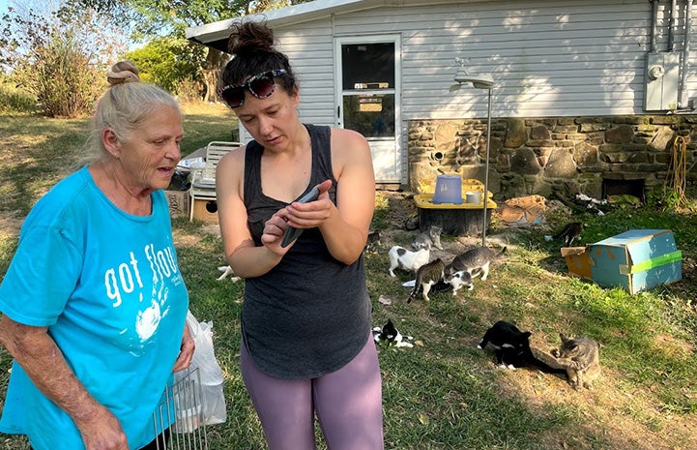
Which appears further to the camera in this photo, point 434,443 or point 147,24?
point 147,24

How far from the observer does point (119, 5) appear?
21.5 m

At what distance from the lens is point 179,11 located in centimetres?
2045

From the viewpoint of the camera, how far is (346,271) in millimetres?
1584

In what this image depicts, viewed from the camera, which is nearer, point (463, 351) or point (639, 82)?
point (463, 351)

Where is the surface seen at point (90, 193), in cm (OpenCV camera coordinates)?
(-69, -8, 138)

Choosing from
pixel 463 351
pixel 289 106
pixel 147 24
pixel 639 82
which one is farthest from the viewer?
pixel 147 24

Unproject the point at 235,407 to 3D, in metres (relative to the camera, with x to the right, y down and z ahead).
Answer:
(-0.67, 1.08, 3.05)

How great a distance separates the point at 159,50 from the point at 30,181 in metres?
14.7

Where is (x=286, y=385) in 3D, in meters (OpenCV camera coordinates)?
(-0.19, 0.49, 1.59)

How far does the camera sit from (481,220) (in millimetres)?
6898

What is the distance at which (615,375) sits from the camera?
3.56 m

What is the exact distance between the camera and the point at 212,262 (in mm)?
5719

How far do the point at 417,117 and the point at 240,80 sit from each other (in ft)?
25.2

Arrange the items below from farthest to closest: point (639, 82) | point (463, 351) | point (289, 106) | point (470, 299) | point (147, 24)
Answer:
point (147, 24), point (639, 82), point (470, 299), point (463, 351), point (289, 106)

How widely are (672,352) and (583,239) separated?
9.41 feet

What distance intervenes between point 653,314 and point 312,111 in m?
6.33

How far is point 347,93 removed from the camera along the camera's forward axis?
29.4 feet

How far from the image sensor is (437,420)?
3.02m

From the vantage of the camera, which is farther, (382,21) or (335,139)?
(382,21)

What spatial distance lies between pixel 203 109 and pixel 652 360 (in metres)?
20.7

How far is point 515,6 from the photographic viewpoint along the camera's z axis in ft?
27.4

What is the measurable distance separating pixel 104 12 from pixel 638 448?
76.6 feet
